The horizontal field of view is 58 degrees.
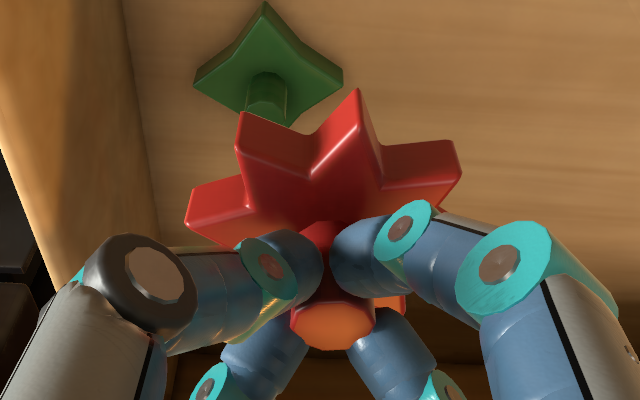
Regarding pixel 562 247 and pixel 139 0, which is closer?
pixel 562 247

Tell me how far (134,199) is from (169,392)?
7.43 inches

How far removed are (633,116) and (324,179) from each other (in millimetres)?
239

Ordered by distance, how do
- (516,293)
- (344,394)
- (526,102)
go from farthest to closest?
(344,394) → (526,102) → (516,293)

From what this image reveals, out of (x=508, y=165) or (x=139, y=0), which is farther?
(x=508, y=165)

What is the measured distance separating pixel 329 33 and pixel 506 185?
0.140m

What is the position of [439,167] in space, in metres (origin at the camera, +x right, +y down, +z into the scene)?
(0.026, -0.007, 0.128)

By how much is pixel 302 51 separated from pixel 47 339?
0.216m

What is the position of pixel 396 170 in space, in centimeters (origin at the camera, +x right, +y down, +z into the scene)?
(1.7, -0.7, 12.9)

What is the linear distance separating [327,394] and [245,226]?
0.337 m

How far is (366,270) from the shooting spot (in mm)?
107

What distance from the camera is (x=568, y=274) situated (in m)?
0.069

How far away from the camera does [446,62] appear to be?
10.86 inches

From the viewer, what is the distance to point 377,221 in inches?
4.27

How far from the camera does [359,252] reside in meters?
0.107

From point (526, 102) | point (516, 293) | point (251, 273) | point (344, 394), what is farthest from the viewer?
point (344, 394)

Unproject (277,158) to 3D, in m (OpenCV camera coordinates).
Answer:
(-0.009, -0.009, 0.124)

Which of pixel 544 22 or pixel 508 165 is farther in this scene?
pixel 508 165

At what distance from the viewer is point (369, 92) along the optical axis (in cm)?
28.7

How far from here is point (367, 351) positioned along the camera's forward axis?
0.399ft

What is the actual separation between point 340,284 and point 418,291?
0.025 m

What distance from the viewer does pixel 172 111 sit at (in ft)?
0.968

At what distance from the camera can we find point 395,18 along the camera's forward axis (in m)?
0.260
